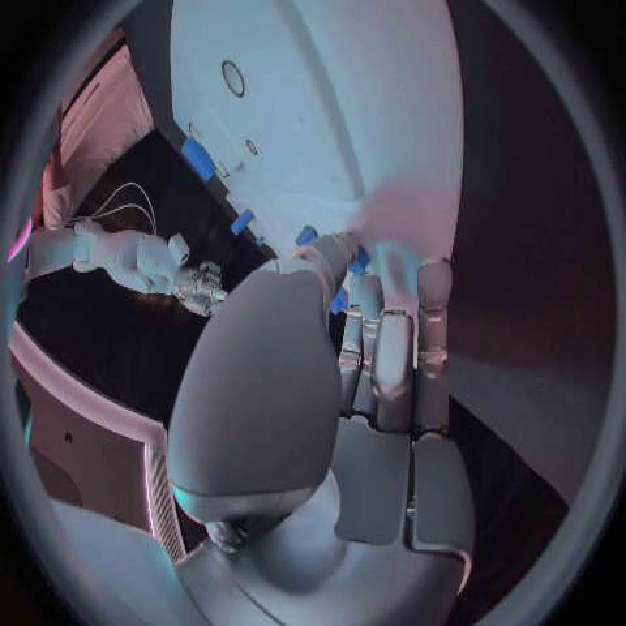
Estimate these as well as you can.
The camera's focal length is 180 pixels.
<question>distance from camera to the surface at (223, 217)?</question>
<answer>around 53.8 centimeters</answer>
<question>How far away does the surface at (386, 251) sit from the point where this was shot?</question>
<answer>around 10.9 centimeters</answer>
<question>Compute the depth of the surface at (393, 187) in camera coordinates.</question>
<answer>around 7.1 centimeters</answer>
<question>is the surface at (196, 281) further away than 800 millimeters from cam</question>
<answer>nope</answer>
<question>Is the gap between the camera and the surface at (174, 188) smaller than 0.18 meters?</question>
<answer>nope</answer>
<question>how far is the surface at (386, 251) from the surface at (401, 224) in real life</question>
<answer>around 2.4 centimeters</answer>
